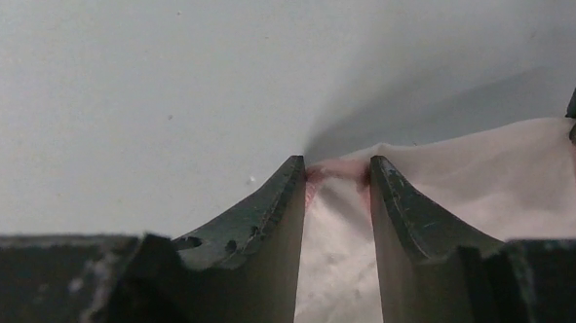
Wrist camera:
What is the distance between the camera and the cloth @ x=528, y=187? Use millimetres.
=> 153mm.
what sideways move puts the gripper in line with the cloth @ x=528, y=187? Use millimetres.
=> Right: 70mm.
